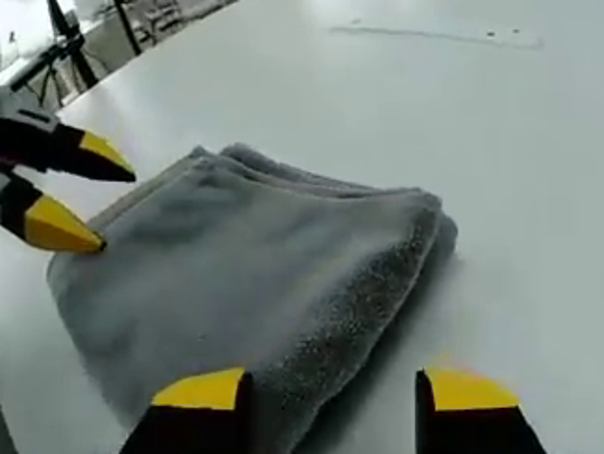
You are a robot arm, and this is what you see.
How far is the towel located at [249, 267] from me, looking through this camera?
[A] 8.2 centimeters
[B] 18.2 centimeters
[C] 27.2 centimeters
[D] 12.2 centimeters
[B]
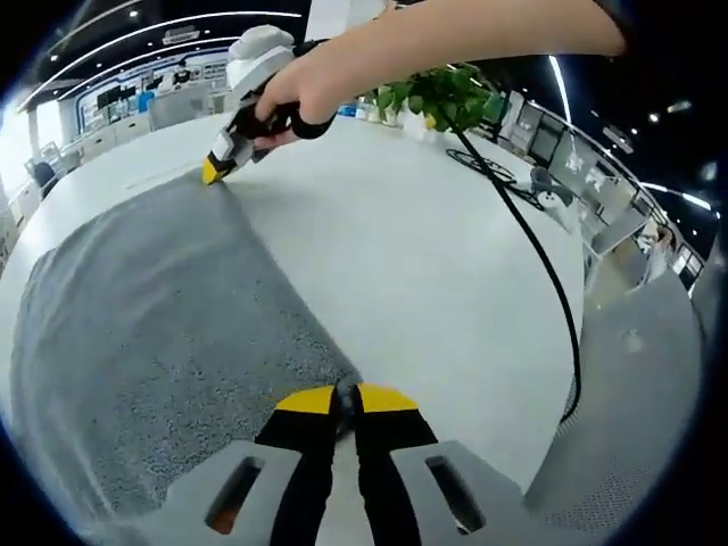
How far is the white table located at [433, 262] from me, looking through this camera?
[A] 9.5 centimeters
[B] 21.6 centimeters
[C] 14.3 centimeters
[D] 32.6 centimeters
[B]
